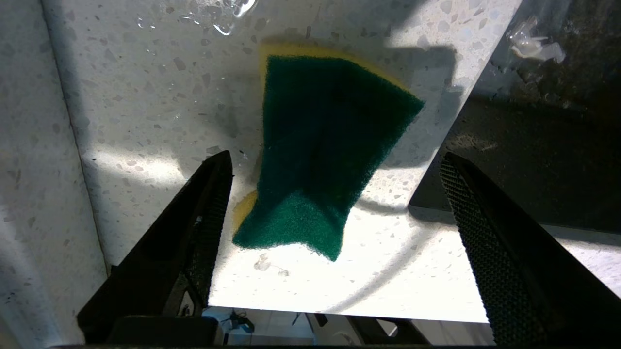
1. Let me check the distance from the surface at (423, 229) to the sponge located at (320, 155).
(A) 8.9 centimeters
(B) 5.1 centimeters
A
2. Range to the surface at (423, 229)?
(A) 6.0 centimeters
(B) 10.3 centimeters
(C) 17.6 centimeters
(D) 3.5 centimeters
C
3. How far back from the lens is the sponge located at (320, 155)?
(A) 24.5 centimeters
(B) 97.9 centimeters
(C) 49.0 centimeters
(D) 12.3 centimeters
D
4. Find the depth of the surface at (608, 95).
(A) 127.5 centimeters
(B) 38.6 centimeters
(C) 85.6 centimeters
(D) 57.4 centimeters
B
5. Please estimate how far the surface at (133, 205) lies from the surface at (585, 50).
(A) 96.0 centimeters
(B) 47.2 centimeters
B
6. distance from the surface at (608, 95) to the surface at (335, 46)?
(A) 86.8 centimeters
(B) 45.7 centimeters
B
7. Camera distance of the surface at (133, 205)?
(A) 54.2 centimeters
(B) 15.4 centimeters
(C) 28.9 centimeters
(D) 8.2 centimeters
B
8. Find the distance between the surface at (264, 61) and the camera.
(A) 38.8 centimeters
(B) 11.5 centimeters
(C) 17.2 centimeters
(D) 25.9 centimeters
B
